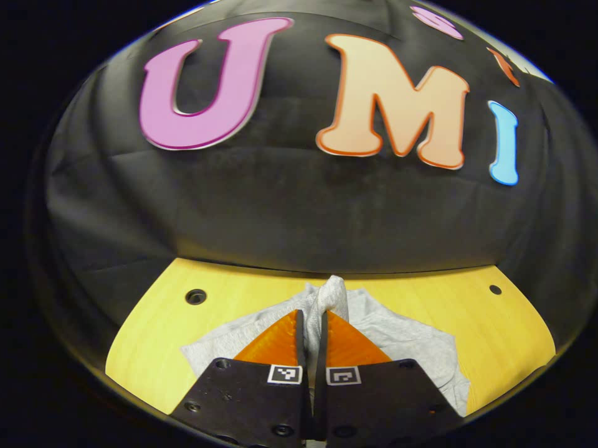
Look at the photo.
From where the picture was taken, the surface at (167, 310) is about 12.6 inches away.
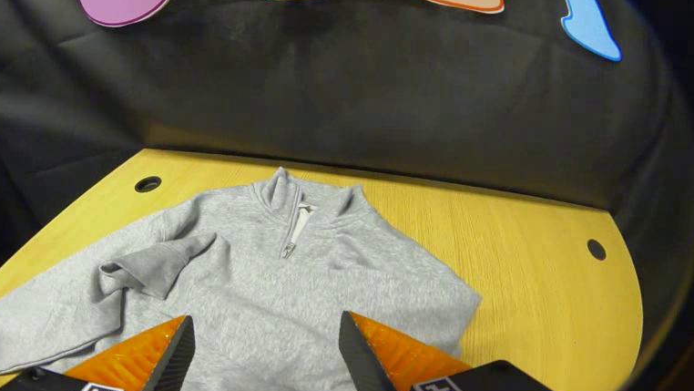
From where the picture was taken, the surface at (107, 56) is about 14.7 inches away.
